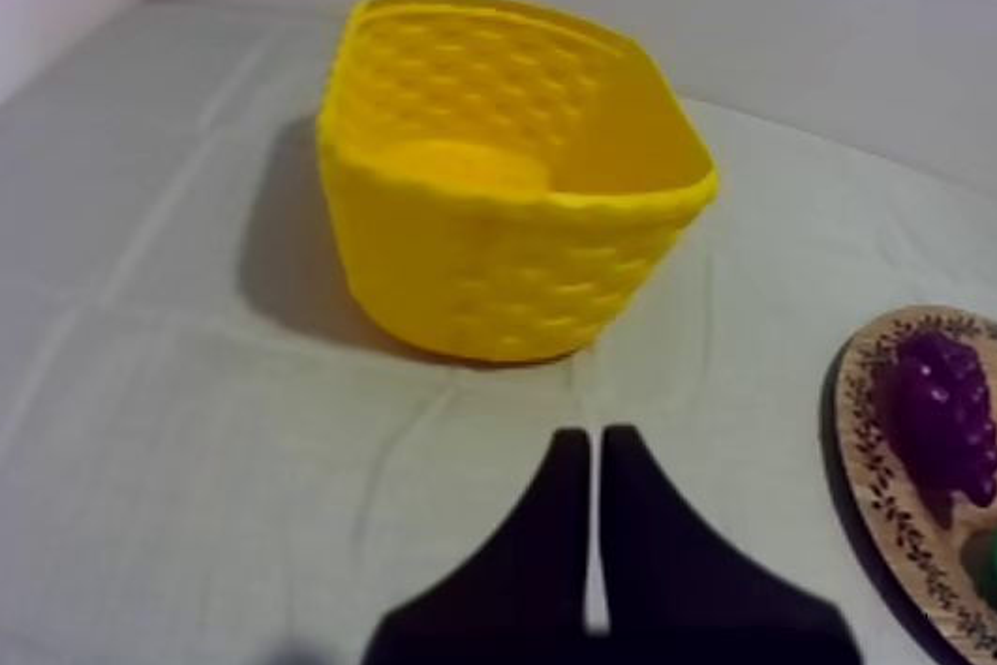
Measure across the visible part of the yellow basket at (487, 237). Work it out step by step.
Real size ≈ 17.0 cm
Edge pixels: (318, 143), (687, 222)
Apparent size = √((687 - 318)² + (222 - 143)²) = 377 px
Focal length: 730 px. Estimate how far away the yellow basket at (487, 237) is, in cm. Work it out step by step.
Depth = focal length · real size / apparent size = 730 · 17.0 / 377 = 32.9 cm
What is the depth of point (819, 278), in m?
0.525
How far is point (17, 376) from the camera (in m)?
0.288
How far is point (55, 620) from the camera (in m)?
0.215
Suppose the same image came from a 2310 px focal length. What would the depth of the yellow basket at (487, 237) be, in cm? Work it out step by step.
Depth = focal length · real size / apparent size = 2310 · 17.0 / 377 = 104.2 cm
